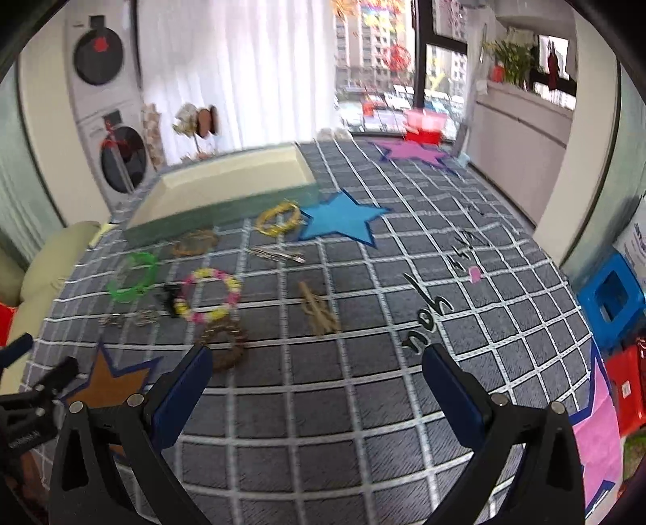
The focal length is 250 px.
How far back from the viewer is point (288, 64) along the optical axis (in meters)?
1.29

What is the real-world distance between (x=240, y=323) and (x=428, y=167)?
1.428 feet

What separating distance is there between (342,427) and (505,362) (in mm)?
147

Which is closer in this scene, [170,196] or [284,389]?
[284,389]

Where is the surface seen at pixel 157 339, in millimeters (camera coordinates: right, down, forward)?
(-148, 60, 191)

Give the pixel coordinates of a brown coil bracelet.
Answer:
(224, 343)

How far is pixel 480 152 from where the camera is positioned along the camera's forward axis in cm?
152.4

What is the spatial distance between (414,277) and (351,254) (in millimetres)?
69

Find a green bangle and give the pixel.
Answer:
(133,279)

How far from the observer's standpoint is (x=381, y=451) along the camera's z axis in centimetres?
12.7

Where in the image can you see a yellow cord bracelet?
[279, 218]

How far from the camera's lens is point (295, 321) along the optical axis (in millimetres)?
202

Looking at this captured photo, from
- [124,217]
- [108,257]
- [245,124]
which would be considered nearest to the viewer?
[108,257]

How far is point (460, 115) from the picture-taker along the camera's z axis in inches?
62.83

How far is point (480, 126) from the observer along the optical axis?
4.648 feet

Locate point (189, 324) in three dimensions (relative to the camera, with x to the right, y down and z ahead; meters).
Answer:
(-0.115, 0.044, 0.203)

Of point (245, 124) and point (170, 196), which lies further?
point (245, 124)

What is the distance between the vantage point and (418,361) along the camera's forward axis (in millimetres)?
169

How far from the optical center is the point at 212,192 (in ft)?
1.23

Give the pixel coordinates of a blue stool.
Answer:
(614, 295)

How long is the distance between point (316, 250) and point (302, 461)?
200mm
